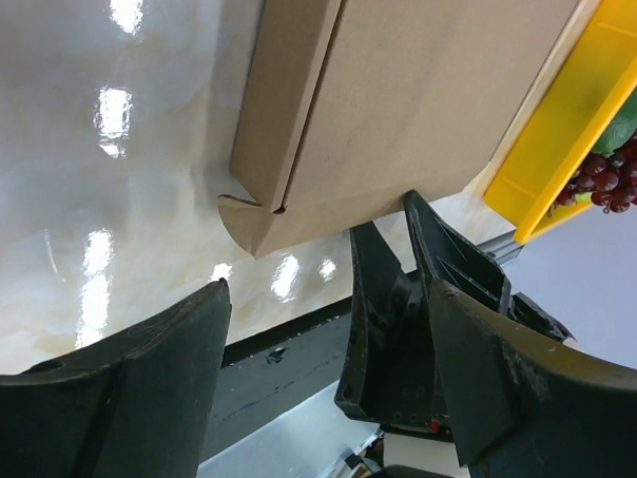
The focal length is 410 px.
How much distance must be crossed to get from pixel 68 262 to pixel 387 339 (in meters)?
0.18

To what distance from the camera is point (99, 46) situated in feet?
0.38

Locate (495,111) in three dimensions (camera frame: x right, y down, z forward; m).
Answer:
(0.105, -0.076, 0.243)

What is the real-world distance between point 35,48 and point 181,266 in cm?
10.6

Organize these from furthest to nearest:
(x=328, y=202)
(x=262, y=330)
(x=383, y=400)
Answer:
(x=262, y=330) > (x=383, y=400) > (x=328, y=202)

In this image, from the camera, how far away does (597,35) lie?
0.34 meters

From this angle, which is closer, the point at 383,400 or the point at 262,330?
the point at 383,400

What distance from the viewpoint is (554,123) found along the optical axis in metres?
0.38

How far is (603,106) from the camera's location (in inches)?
13.32

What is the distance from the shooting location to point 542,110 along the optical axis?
1.264ft

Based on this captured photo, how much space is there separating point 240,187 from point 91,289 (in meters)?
0.07

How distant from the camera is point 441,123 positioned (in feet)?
0.68

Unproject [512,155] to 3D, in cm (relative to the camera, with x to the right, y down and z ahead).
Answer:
(19.6, -8.4, 41.2)

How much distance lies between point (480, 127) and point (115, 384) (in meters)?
0.23

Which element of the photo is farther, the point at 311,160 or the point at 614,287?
the point at 614,287

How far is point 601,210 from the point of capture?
0.71 m

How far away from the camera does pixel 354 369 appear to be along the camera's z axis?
0.25 metres

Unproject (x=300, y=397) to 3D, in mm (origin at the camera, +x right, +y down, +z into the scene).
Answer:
(-18, 152, 396)

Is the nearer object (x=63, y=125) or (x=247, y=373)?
(x=63, y=125)

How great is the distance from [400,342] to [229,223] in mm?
147

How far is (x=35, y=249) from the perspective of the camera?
0.14 metres

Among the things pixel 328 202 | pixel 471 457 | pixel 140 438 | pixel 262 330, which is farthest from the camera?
pixel 262 330

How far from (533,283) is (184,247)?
0.79m
